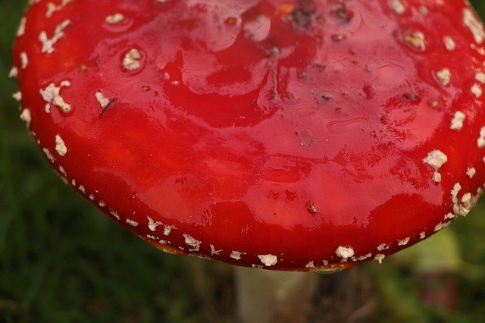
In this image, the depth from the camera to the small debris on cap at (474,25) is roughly 25.6cm.
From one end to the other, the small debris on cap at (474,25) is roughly 1.1cm.
